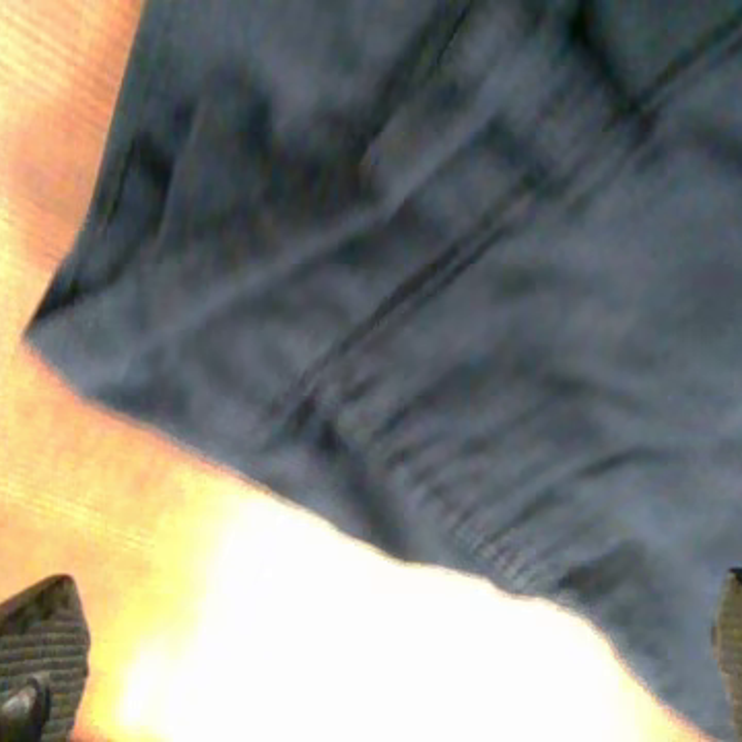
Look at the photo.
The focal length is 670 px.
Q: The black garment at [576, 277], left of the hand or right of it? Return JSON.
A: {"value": "right"}
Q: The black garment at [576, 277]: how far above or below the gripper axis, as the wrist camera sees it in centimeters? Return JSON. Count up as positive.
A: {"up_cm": 3.0}
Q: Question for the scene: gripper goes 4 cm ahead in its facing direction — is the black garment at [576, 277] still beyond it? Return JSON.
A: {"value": true}
